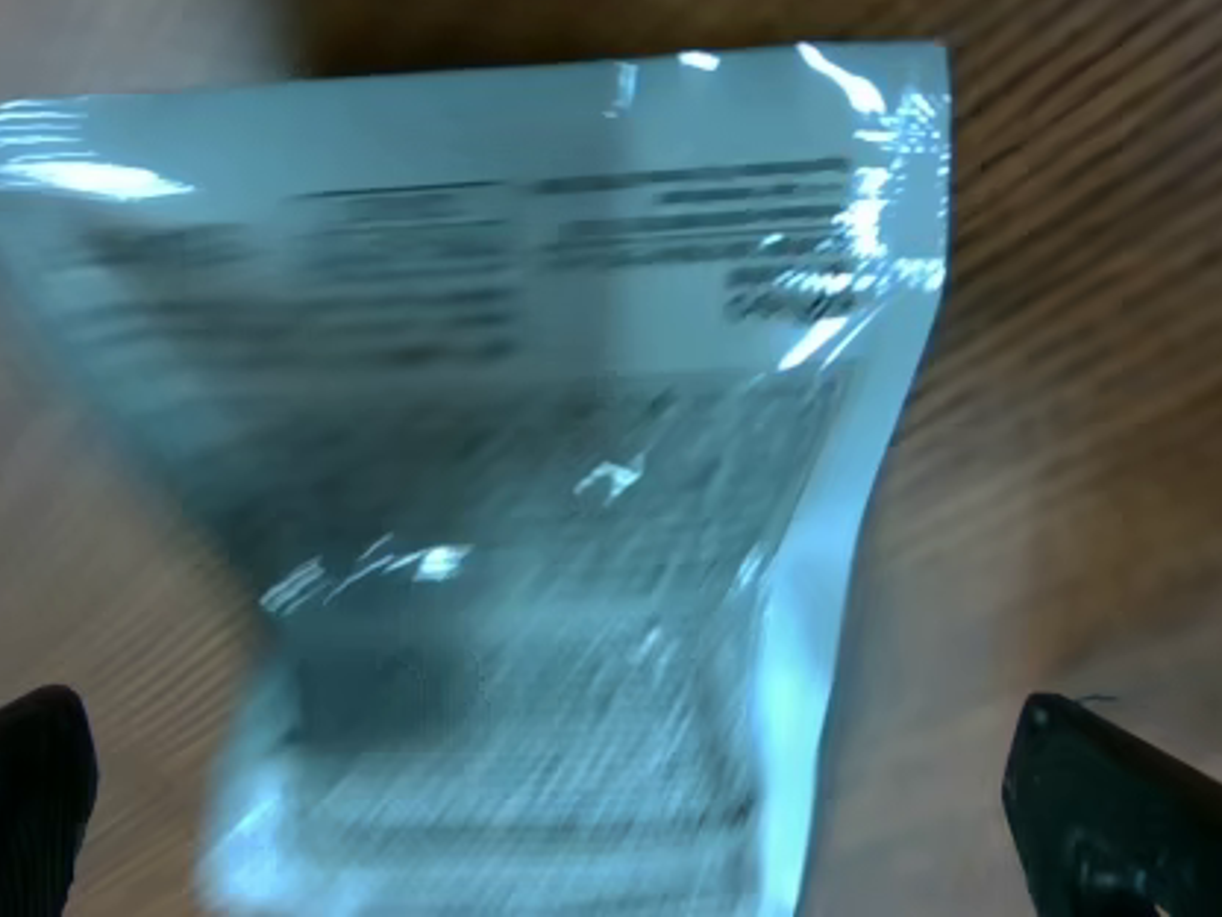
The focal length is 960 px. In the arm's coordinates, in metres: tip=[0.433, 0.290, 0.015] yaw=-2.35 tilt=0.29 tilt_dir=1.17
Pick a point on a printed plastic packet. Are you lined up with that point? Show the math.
Printed plastic packet: pixel (483, 324)
Where the gripper would land: (563, 686)
Gap right in the picture ≈ -0.008 m
Gap up in the picture ≈ 0.040 m
Picture right, in the arm's axes = (cos(yaw), sin(yaw)) = (cos(-2.35), sin(-2.35)) = (-0.703, -0.711)
Picture up, in the arm's axes = (-sin(yaw), cos(yaw)) = (0.711, -0.703)
Move = gap right × picture right + gap up × picture up = -0.008 × (-0.703, -0.711) + 0.040 × (0.711, -0.703) = (0.034, -0.022) m
Goal = tip + move = (0.433, 0.290) + (0.034, -0.022) = (0.467, 0.268) m
Distance to move = √(0.034² + (-0.022)²) = 0.040 m
Lined up (within 0.02 m)? 0.040 ≥ 0.02, so no
